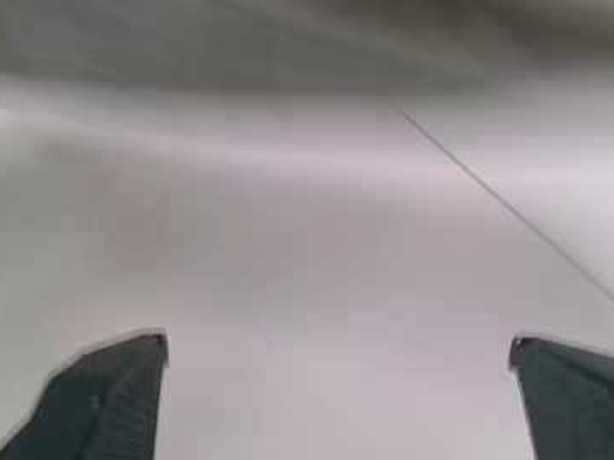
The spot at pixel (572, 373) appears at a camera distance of 0.085m.
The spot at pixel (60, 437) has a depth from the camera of 0.065m.
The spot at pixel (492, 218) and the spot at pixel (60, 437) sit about 0.247m from each other.
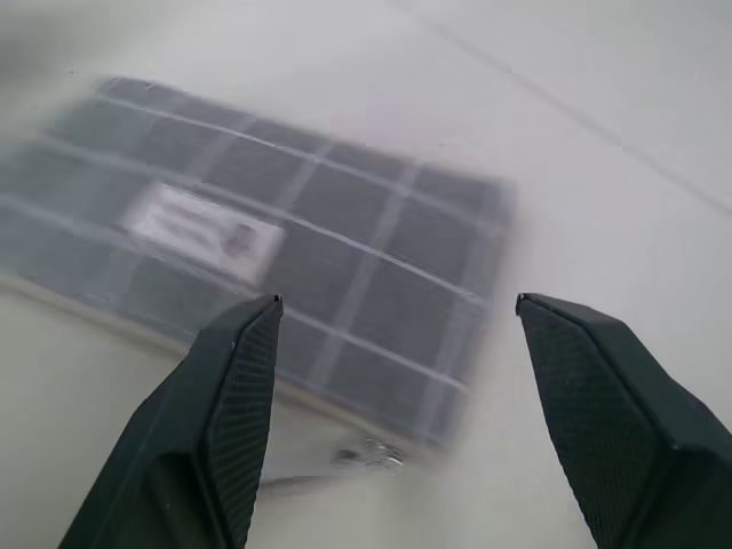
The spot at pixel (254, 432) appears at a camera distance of 0.077m.
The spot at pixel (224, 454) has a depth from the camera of 0.063m.
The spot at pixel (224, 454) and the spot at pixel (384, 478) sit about 0.101m from each other.
